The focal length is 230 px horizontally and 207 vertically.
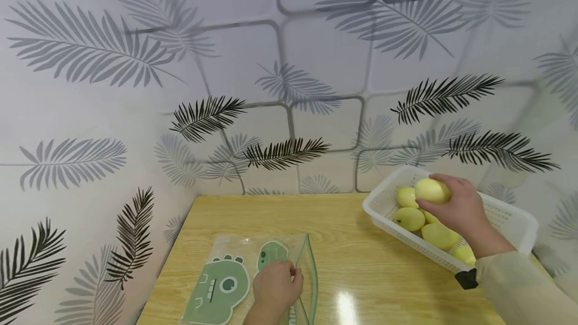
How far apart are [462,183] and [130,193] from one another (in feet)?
2.50

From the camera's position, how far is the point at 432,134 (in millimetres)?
652

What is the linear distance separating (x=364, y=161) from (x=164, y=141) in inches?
24.09

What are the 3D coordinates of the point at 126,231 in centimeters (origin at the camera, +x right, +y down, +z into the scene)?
(-38.7, 18.2, 56.0)

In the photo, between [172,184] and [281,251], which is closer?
[281,251]

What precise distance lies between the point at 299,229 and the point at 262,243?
0.12m

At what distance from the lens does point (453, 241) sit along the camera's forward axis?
1.941 feet

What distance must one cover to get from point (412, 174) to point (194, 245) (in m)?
0.73

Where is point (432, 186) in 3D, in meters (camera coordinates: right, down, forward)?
(0.317, 0.057, 0.513)

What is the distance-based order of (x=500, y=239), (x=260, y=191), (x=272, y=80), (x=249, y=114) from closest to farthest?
1. (x=500, y=239)
2. (x=272, y=80)
3. (x=249, y=114)
4. (x=260, y=191)

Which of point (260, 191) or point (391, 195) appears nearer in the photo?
point (391, 195)

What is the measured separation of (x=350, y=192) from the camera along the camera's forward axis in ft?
2.71

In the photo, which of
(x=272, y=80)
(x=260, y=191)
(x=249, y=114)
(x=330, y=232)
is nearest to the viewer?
(x=272, y=80)

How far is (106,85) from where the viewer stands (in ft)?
1.66

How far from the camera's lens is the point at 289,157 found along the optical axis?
0.74 m

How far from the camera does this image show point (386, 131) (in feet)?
2.19

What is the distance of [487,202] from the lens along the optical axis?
2.072ft

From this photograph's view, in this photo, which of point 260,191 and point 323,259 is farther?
point 260,191

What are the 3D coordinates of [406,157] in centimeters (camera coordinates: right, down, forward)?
(37.1, -2.0, 72.9)

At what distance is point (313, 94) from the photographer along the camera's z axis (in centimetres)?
58.4

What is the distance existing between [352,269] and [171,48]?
0.73 m

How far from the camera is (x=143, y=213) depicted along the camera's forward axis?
0.63 m

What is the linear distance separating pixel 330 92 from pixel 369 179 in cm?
38.2
